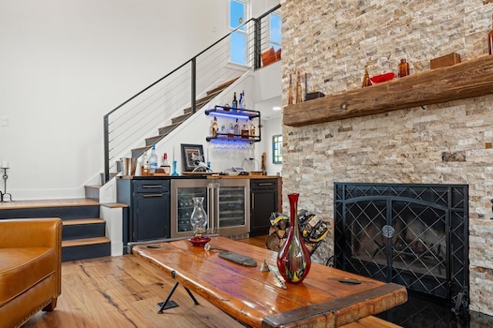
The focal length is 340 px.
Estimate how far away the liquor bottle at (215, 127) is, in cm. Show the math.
Edge pixels: (214, 116), (214, 138)
True size ≈ 34.6 cm
Size in the image = 138 − 116 = 22 px
Distance from the camera = focal length × true size ÷ size in the image = 340 × 34.6 ÷ 22 = 534.7 cm
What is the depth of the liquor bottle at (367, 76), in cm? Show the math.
Edge pixels: (366, 64), (366, 87)
True size ≈ 19.4 cm
Size in the image = 87 − 64 = 23 px
Distance from the camera = focal length × true size ÷ size in the image = 340 × 19.4 ÷ 23 = 286.8 cm
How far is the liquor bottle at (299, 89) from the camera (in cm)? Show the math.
Edge pixels: (298, 70), (299, 103)
True size ≈ 35.4 cm
Size in the image = √((299 − 298)² + (103 − 70)²) = 33 px
Distance from the camera = focal length × true size ÷ size in the image = 340 × 35.4 ÷ 33 = 364.7 cm
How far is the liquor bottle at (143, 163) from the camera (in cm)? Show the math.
Edge pixels: (144, 152), (145, 175)
True size ≈ 31.1 cm
Size in the image = √((145 − 144)² + (175 − 152)²) = 23 px
Distance from the camera = focal length × true size ÷ size in the image = 340 × 31.1 ÷ 23 = 459.7 cm
